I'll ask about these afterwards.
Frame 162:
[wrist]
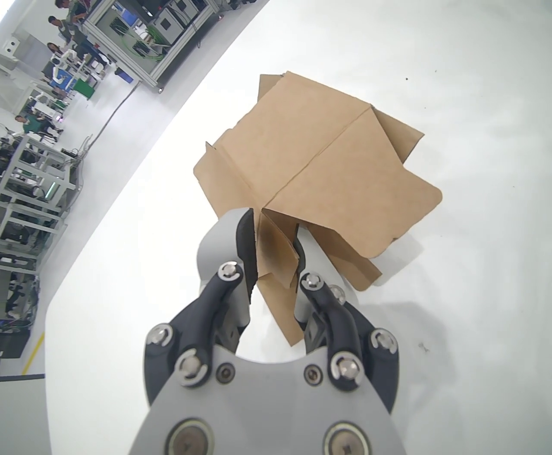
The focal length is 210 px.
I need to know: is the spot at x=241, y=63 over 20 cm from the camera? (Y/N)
Y.
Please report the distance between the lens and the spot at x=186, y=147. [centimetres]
Approximately 32.1 cm.
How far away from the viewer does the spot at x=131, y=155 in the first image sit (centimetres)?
219.3 cm from the camera.
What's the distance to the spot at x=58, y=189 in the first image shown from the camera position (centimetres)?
The spot at x=58, y=189 in the first image shown sits about 275.7 cm away.
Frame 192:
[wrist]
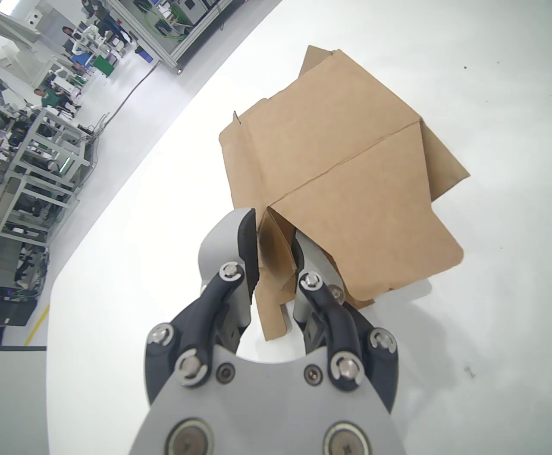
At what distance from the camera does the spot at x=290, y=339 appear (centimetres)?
Estimated at 14.1 cm.
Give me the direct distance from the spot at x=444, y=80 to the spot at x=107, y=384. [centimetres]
That's roughly 45.1 cm.
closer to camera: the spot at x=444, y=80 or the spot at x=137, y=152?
The spot at x=444, y=80 sits closer.
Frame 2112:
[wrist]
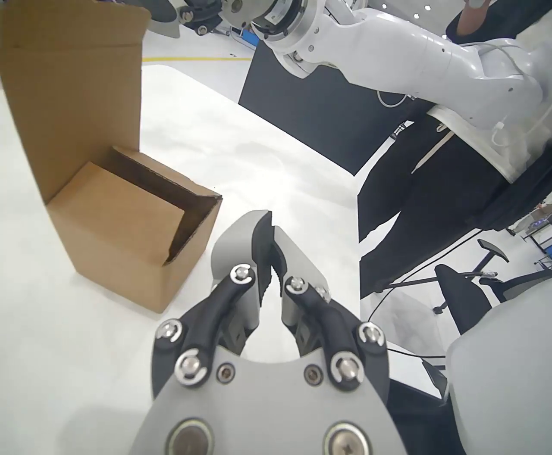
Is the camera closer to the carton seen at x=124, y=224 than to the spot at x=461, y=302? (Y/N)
Y.
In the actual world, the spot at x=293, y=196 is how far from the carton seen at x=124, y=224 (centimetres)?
Around 29.3 cm, point to point.
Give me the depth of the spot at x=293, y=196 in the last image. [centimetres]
It's roughly 37.7 cm from the lens.
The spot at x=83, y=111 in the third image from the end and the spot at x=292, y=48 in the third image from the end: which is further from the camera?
It would be the spot at x=83, y=111 in the third image from the end.
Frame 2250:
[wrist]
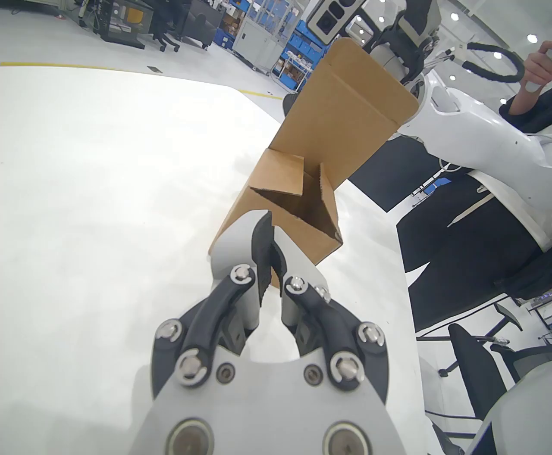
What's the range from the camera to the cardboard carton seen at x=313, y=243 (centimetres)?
I'd estimate 15.8 cm.
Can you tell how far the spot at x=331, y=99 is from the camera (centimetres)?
Roughly 15.7 cm from the viewpoint.
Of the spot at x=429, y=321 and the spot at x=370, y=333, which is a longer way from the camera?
Farther: the spot at x=429, y=321
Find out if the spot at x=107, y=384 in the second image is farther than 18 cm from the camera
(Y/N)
Y.
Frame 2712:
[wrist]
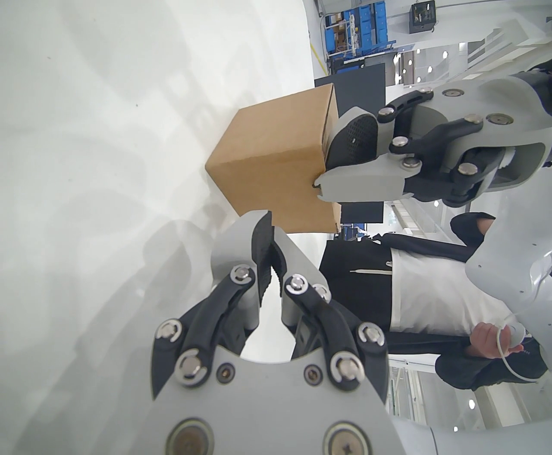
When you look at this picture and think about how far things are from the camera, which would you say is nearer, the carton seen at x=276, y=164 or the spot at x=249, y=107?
The carton seen at x=276, y=164, by the look of it.
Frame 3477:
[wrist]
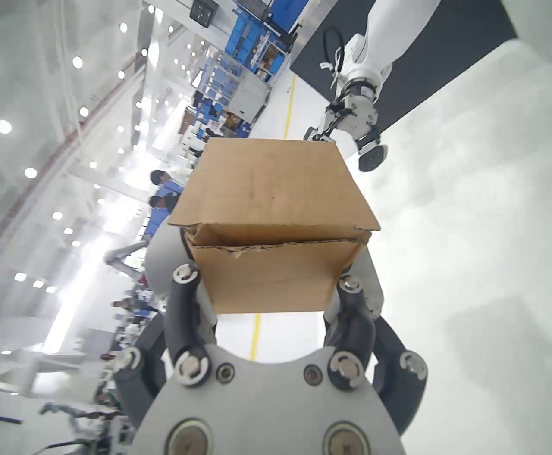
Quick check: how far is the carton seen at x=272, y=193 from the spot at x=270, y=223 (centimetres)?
roughly 1.7 cm
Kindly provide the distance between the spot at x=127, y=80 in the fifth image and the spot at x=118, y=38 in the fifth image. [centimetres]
Just about 2.0 cm.
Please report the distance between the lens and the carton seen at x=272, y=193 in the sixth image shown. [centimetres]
Approximately 8.7 cm.
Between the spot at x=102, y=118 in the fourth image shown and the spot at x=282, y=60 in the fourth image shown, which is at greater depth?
That's the spot at x=282, y=60 in the fourth image shown.
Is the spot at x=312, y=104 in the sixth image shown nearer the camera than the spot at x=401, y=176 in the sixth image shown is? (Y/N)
N.
